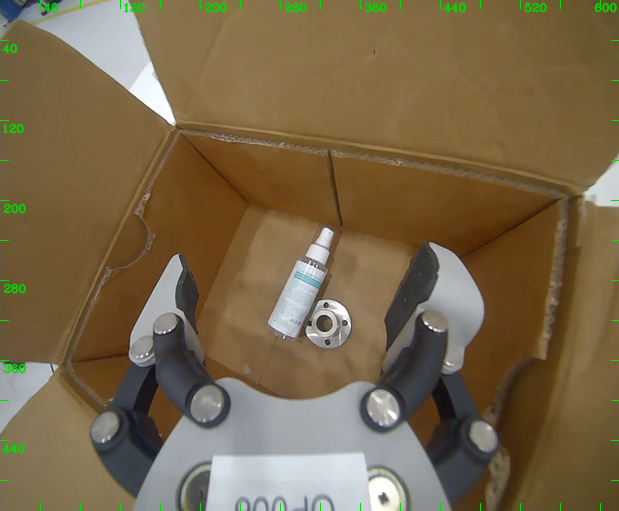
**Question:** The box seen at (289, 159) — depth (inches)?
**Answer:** 7.6

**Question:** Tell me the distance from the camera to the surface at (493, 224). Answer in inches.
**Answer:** 6.7

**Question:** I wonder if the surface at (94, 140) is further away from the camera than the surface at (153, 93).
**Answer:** no

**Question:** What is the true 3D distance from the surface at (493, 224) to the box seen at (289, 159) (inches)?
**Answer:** 6.8

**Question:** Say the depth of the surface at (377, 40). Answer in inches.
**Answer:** 4.4

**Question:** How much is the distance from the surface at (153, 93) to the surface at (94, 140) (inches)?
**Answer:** 17.8

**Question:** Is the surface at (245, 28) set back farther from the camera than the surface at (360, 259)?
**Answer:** no

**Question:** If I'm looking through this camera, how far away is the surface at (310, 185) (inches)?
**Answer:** 8.8

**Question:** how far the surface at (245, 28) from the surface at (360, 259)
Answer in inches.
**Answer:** 9.5

